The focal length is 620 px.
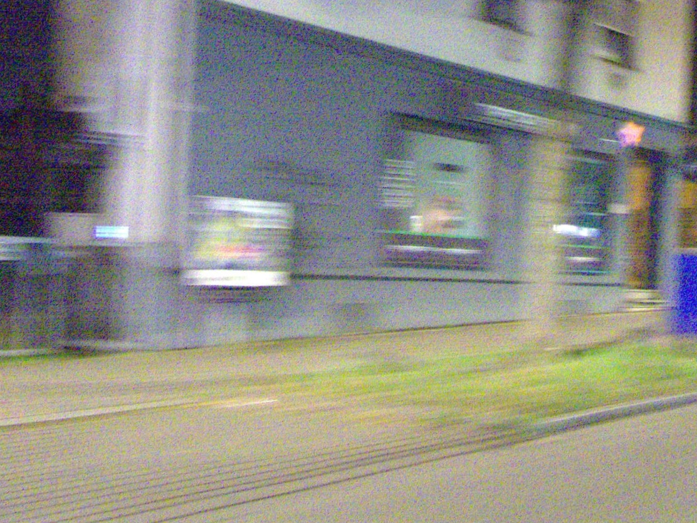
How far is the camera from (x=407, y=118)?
31.0ft

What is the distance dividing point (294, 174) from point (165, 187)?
1.73 meters

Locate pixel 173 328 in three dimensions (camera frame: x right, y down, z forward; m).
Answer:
(-2.12, 0.77, 7.65)

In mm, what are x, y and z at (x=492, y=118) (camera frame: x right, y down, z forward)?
(2384, -2266, 10008)

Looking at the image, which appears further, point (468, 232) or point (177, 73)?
point (468, 232)

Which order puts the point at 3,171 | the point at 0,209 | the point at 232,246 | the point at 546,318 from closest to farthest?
the point at 546,318 < the point at 232,246 < the point at 0,209 < the point at 3,171

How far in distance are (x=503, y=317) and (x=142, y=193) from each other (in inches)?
237

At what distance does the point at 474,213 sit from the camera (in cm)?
1044

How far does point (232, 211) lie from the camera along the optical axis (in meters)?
7.56

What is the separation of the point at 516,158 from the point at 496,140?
0.55 m

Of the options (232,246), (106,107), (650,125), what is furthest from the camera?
(650,125)

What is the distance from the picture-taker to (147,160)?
855 cm

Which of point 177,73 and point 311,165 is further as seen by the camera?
point 311,165

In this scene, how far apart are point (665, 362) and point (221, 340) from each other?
517 centimetres

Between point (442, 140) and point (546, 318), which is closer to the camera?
point (546, 318)

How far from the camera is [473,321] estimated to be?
10.0m

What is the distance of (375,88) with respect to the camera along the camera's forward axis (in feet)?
29.6

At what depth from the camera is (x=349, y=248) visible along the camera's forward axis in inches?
351

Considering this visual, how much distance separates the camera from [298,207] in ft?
27.7

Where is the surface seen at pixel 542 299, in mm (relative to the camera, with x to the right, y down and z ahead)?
(2126, 395, 6694)

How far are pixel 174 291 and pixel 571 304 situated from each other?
23.9 feet

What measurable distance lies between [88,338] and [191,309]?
133 centimetres

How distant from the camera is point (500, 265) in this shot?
10440mm
